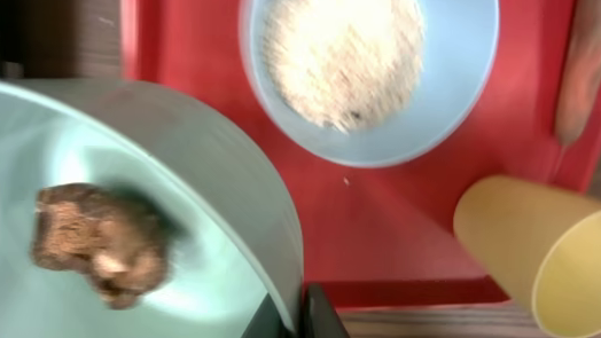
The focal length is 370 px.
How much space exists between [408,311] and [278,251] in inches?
9.09

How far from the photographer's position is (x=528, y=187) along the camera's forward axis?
0.22 metres

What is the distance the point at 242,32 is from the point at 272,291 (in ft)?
0.52

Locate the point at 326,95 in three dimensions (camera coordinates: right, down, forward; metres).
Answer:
(0.014, -0.040, 0.202)

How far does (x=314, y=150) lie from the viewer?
7.00 inches

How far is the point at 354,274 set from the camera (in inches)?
10.04

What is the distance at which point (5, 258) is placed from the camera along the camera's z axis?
0.401 ft

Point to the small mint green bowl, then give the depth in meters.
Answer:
(192, 158), 0.077 meters

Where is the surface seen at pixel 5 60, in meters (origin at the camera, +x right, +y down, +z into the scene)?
(-0.129, -0.048, 0.161)

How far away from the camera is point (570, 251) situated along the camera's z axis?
0.727ft

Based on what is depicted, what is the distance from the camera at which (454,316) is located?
0.29m

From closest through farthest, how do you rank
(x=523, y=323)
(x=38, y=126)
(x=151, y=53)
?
(x=38, y=126)
(x=151, y=53)
(x=523, y=323)

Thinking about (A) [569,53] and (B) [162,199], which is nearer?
(B) [162,199]

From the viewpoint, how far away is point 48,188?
0.12 metres

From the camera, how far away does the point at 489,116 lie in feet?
0.79

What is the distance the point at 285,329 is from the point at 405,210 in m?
0.19

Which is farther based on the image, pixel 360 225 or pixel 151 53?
pixel 360 225

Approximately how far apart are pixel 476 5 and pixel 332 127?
0.305 feet
